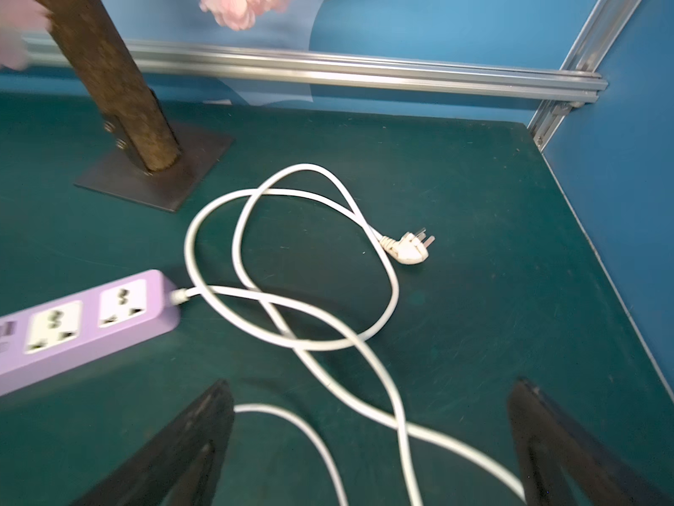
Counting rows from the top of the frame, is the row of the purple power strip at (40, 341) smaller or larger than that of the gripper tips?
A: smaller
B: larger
A
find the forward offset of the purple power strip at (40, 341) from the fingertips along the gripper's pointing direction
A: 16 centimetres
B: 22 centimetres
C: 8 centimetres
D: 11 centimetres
D
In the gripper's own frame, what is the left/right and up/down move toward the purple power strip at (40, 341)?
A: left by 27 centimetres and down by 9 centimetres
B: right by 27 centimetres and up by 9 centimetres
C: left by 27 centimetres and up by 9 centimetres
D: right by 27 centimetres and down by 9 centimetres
A
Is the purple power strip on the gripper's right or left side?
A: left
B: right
A
